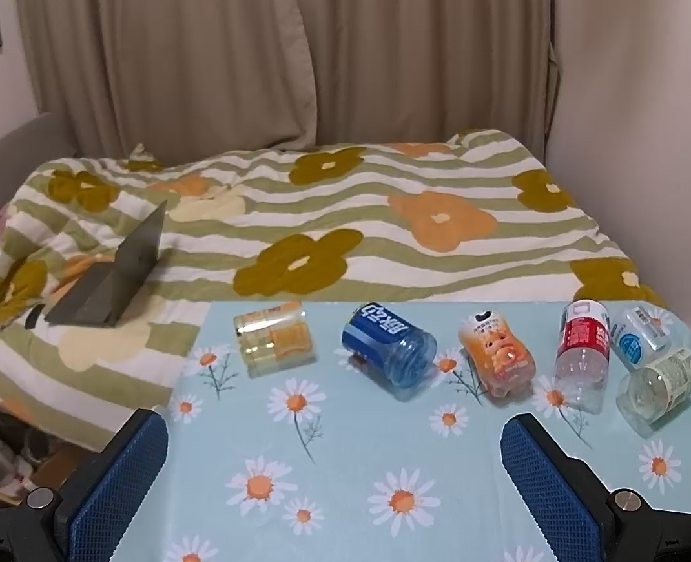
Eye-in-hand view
Operator: What's the distance to the surface at (635,89) from the camera position?
A: 3ft B: 9ft C: 17ft D: 5ft
Robot: A
Operator: The surface at (307,355) and the surface at (442,58): how much farther off is the second one?
A: 15ft B: 3ft C: 33ft D: 7ft
Robot: B
Operator: Please tell me the depth of the surface at (88,426) as seen from the camera.
A: 2ft B: 4ft C: 10ft D: 6ft
Robot: A
Operator: how far away is the surface at (290,77) from the camera in this shot
A: 4ft B: 3ft
Robot: A
Operator: please estimate depth for the surface at (406,19)
A: 4ft B: 2ft C: 3ft D: 1ft
Robot: A
